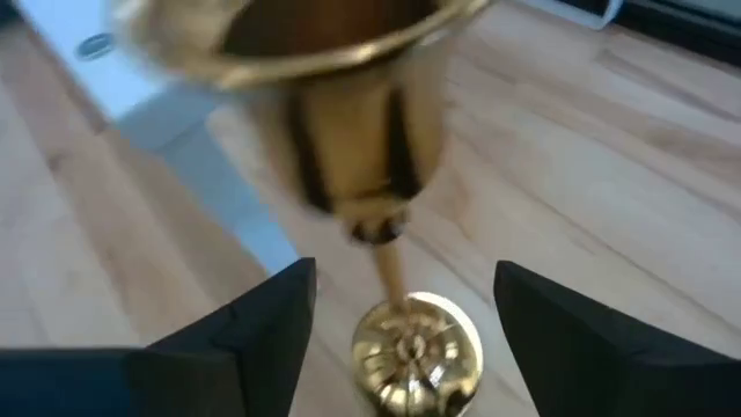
**Question:** How much more forward travel do the fingers need to be level with the gold holder at pixel (398, 330)?
Options: 0.036 meters | 0.065 meters
**Answer:** 0.065 meters

**Question:** does the gripper's pointing line pass within 0.03 meters of the gold holder at pixel (398, 330)
Options: No | Yes
**Answer:** No

